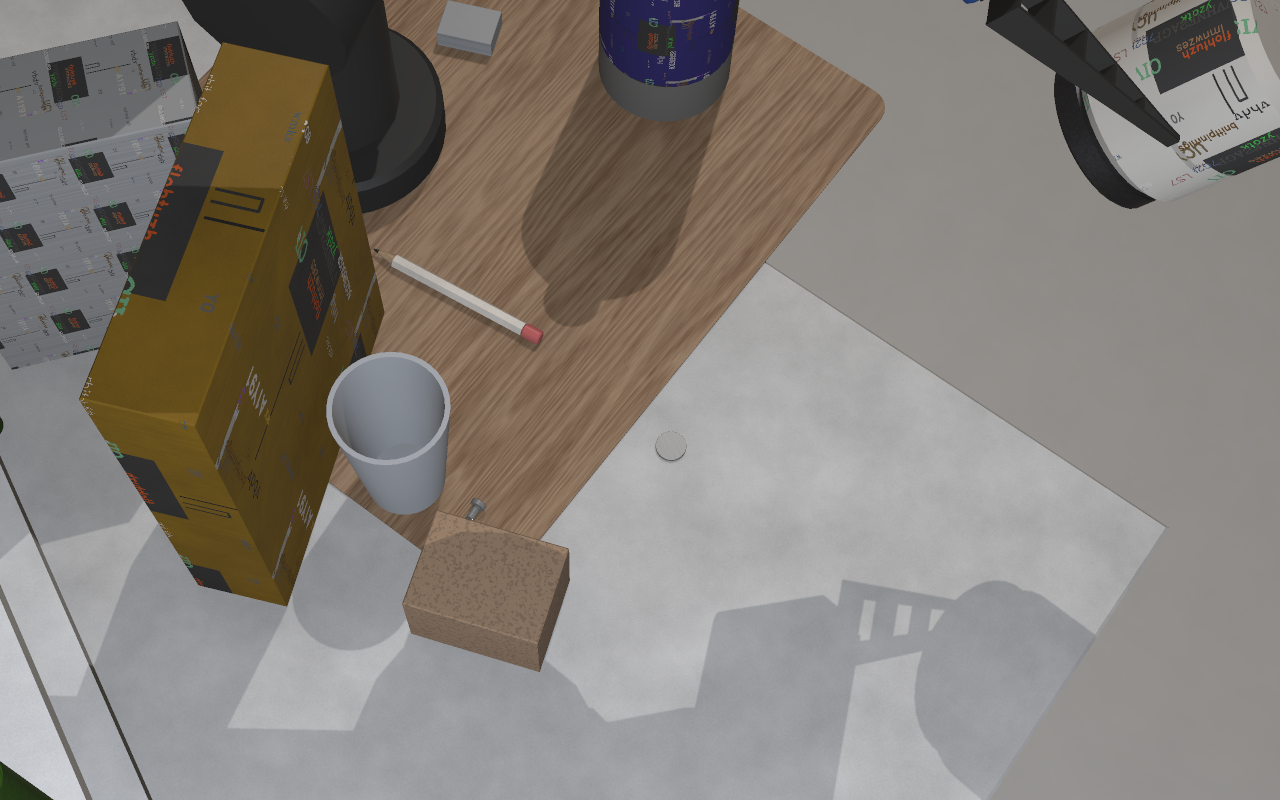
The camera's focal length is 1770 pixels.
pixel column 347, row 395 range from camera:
983 mm.
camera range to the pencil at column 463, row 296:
1099 mm.
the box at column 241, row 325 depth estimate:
813 mm.
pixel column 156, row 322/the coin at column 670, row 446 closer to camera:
Pixel column 156, row 322.
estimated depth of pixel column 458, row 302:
1106 mm.
